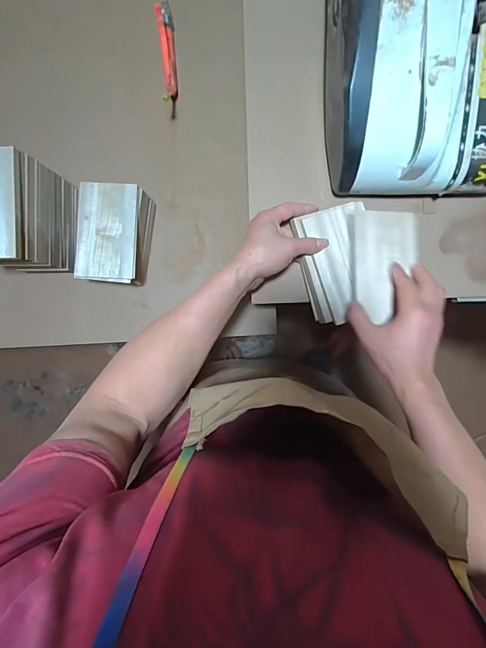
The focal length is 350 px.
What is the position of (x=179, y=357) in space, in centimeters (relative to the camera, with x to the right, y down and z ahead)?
(-7.4, 3.9, 41.0)

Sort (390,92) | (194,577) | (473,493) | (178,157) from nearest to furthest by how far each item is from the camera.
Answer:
(194,577)
(473,493)
(390,92)
(178,157)

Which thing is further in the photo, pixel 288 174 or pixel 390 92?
pixel 288 174

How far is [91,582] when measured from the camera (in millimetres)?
162

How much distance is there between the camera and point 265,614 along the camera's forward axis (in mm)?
152

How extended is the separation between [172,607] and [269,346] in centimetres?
124.4

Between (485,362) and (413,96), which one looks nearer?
(413,96)

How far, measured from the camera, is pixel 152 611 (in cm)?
15.0

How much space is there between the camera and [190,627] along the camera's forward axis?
14.5 centimetres

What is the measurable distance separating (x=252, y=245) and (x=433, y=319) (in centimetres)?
24.3

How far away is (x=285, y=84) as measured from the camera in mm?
549

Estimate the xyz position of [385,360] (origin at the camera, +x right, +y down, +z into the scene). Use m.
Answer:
(0.177, 0.046, 0.437)

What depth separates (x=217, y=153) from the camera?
821 mm

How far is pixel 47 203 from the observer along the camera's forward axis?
1.929ft

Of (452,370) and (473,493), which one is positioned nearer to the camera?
(473,493)

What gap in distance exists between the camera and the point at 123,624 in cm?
14.6

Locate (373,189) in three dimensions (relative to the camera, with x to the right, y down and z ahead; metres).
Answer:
(0.185, -0.191, 0.498)

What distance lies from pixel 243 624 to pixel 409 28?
55.3 centimetres

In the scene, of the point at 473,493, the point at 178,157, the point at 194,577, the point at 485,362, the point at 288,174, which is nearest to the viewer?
the point at 194,577

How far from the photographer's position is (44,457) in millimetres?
259

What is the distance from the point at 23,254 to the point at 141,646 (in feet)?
1.759

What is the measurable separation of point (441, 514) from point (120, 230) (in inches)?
22.39

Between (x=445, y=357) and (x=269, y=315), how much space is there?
4.119 ft
